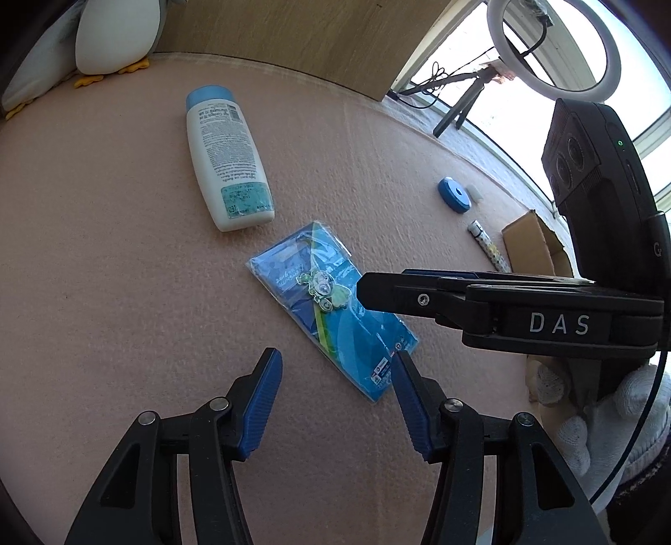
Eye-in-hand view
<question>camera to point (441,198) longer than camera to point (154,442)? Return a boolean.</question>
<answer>True</answer>
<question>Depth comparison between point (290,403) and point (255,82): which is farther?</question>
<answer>Point (255,82)</answer>
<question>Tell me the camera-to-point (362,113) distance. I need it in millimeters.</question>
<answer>284 mm</answer>
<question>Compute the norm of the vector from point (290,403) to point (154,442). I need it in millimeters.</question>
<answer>80 mm</answer>
